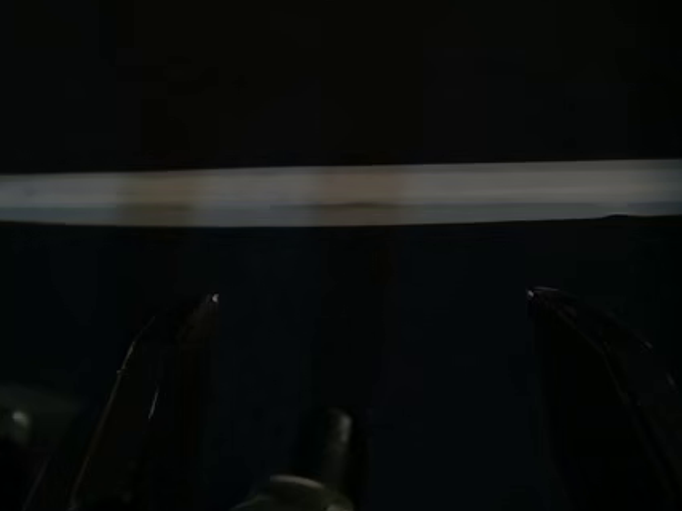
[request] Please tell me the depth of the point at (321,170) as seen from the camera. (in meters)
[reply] ~0.653 m
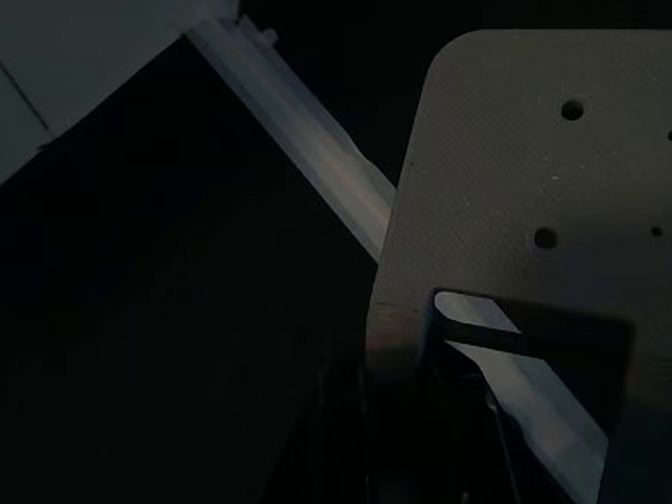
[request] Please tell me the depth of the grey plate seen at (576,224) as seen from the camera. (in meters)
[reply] ~0.099 m
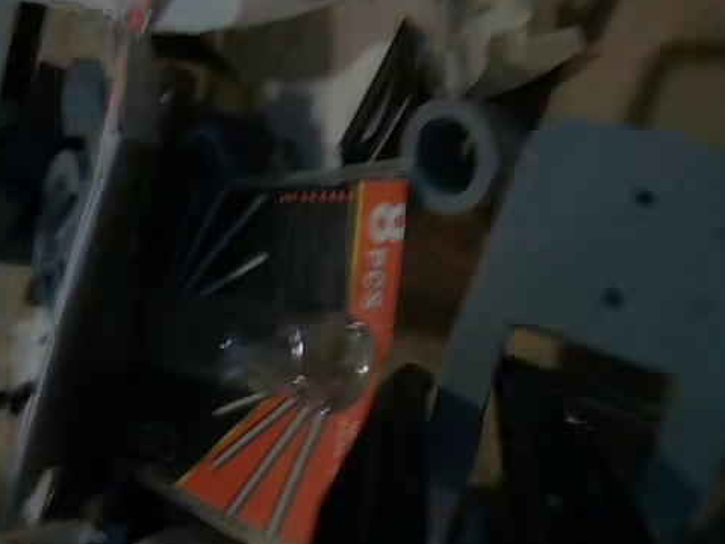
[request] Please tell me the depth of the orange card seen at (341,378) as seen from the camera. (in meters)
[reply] ~0.159 m
